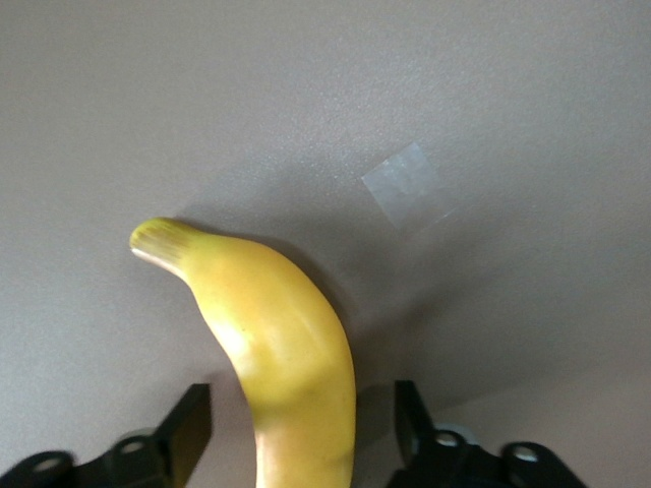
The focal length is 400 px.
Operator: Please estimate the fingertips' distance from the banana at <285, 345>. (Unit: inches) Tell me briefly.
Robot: Distance from the claw tips to the banana at <285, 345> is estimated at 1.9 in.
